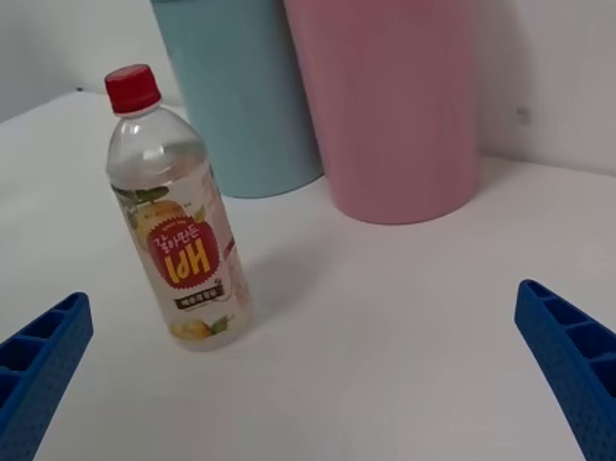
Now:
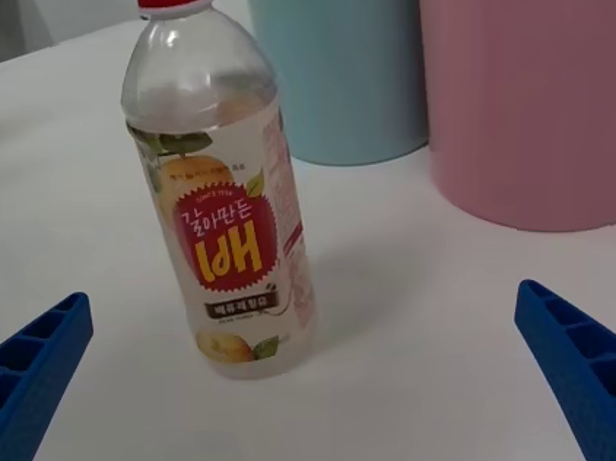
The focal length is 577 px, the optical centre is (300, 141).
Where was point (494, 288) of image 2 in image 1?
[371, 266]
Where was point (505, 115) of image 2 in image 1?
[365, 148]
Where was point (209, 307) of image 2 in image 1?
[177, 301]
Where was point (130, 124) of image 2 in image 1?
[114, 186]
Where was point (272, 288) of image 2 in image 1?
[218, 282]
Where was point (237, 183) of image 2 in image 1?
[187, 215]
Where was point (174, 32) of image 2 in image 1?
[138, 126]
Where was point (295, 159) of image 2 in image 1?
[224, 196]
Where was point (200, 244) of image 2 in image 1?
[168, 258]
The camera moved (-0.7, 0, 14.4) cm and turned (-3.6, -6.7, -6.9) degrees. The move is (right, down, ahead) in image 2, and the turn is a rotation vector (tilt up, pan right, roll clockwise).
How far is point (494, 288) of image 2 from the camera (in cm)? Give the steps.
Same point in image 1: (371, 266)
Lens distortion: small
With the camera's turn undone = (371, 266) rotated by (3.6, 6.7, 6.9) degrees = (426, 242)
Disparity in x = 426 - 494 = -68 px
Pixels from centre = 426 - 300 = 126 px
Depth = (focal length * move right - pixels from centre * move ahead) / disparity = (577 * (-0.7) - 126 * 14.4) / (-68) = (-403.9 - 1814.4) / (-68) = -2218.3 / (-68) = 32.6 cm
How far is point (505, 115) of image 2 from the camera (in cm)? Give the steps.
Same point in image 1: (365, 148)
Lens distortion: small
With the camera's turn undone = (365, 148) rotated by (3.6, 6.7, 6.9) degrees = (435, 124)
Disparity in x = 435 - 505 = -70 px
Pixels from centre = 435 - 300 = 135 px
Depth = (focal length * move right - pixels from centre * move ahead) / disparity = (577 * (-0.7) - 135 * 14.4) / (-70) = (-403.9 - 1944) / (-70) = -2347.9 / (-70) = 33.5 cm
